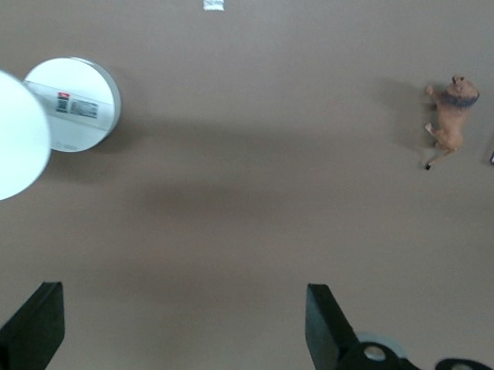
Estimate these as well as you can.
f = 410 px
- Robot, how far are your fingertips from the lion statue seen at <460, 95>?
A: 296mm
B: 437mm
C: 645mm
- B: 437mm
